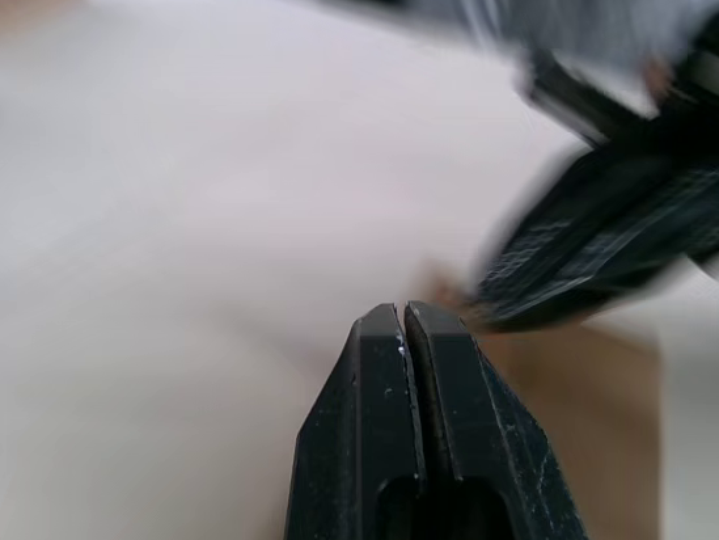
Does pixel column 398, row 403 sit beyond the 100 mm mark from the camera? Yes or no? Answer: no
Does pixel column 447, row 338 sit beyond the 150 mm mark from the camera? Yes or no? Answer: no
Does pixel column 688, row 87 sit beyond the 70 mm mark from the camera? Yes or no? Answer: yes
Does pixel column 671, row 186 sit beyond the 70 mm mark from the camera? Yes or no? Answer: yes
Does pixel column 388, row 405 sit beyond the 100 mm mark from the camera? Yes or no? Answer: no
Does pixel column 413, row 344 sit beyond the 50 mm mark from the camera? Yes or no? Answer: yes
